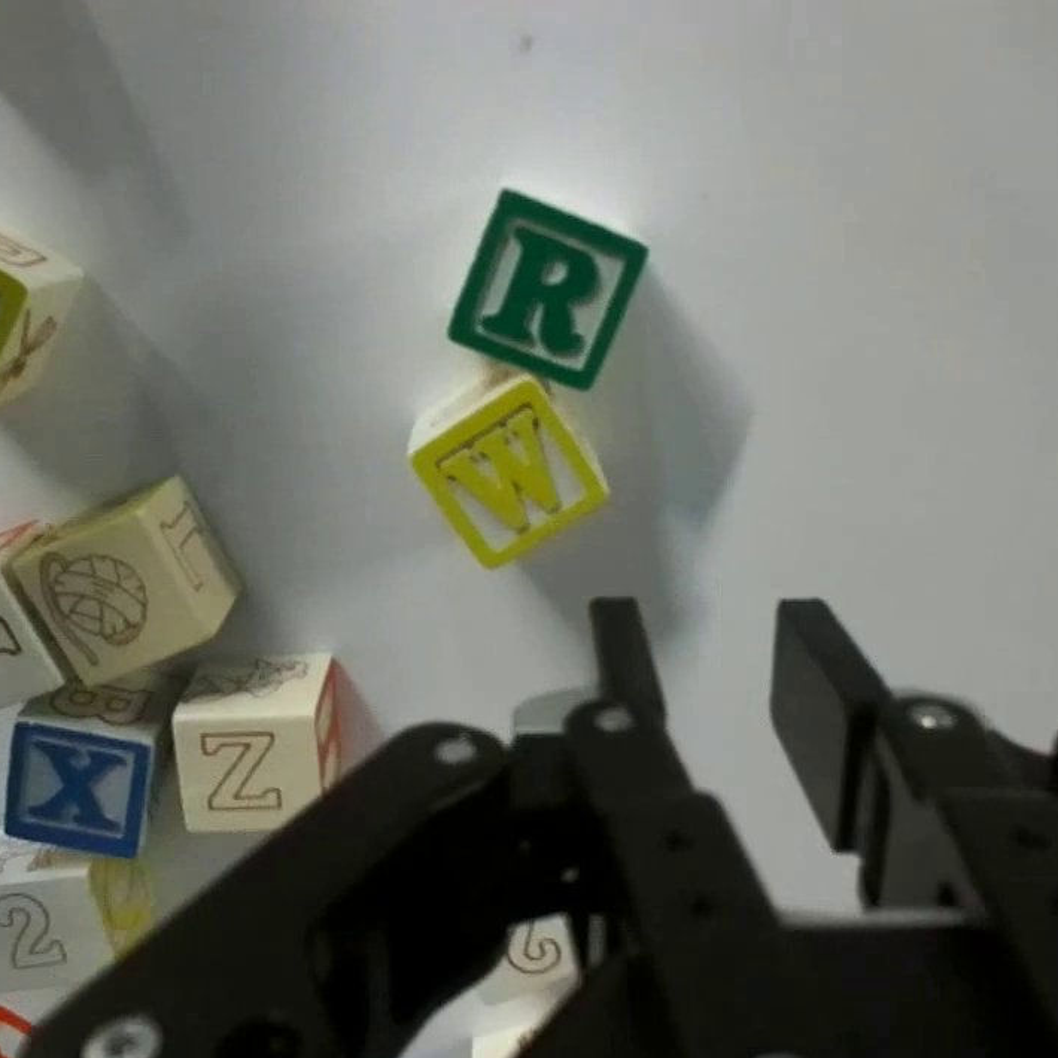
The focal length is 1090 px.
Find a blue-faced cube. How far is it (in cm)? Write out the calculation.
Position in the image: (87, 735)
Edges: (13, 738), (161, 772)
Apparent size = √((161 − 13)² + (772 − 738)²) = 152 px
Actual size ≈ 3.2 cm
Distance = focal length × actual size ÷ apparent size = 1090 × 3.2 ÷ 152 = 22.9 cm
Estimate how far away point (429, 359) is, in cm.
24.2
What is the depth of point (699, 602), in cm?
26.2
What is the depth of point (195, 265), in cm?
23.5
